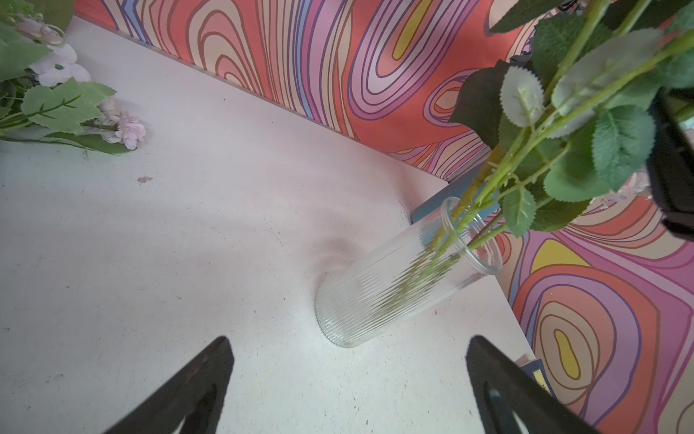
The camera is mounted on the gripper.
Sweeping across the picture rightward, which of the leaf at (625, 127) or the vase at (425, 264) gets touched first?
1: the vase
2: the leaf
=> 1
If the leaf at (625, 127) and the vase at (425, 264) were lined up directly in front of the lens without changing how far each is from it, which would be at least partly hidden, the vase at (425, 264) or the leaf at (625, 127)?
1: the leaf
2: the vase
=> 2
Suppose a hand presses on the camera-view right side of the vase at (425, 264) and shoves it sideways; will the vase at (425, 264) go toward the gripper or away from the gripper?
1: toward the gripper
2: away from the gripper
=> 1
